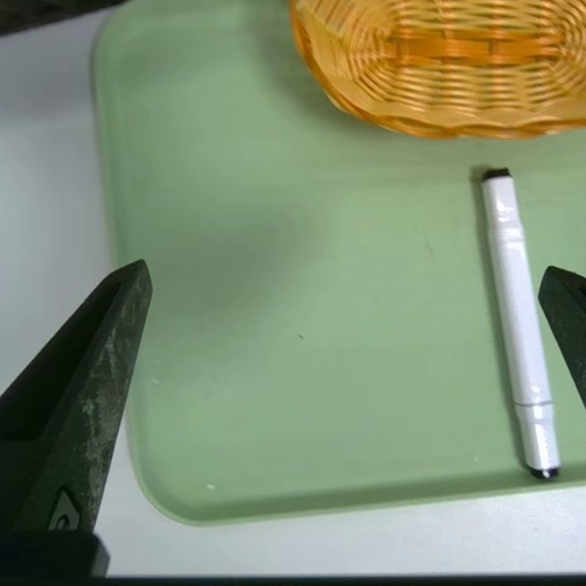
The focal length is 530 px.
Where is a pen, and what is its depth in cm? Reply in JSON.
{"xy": [518, 325], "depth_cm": 25.4}
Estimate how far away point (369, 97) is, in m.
0.242
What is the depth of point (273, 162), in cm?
27.3
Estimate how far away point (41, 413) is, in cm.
8.0
